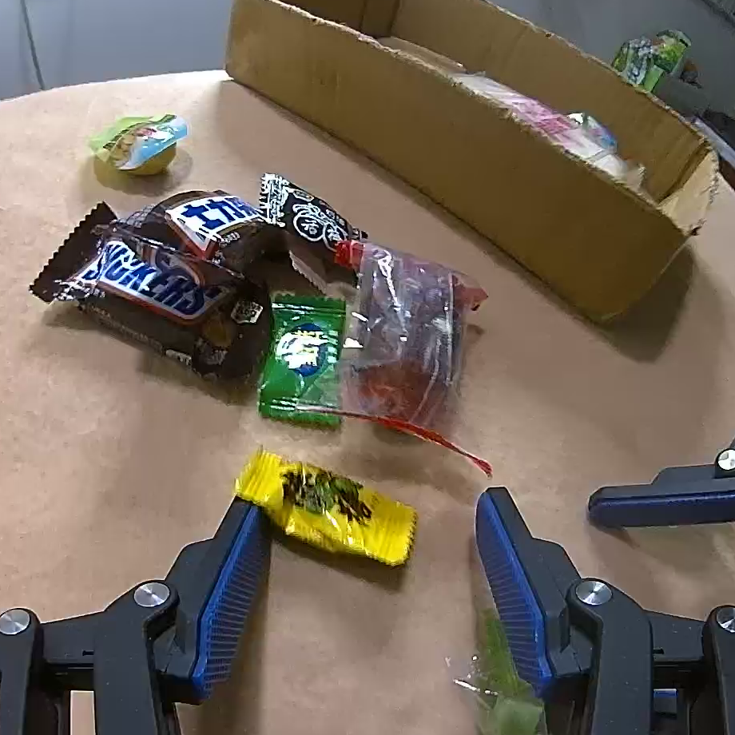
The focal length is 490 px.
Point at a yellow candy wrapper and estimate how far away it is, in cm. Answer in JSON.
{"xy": [333, 513], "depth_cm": 12.1}
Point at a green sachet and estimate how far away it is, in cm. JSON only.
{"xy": [297, 376], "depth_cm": 14.7}
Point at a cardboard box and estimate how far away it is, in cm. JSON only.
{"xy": [306, 29], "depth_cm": 18.1}
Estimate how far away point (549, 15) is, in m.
0.62
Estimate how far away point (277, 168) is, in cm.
20.5
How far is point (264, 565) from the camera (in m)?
0.12
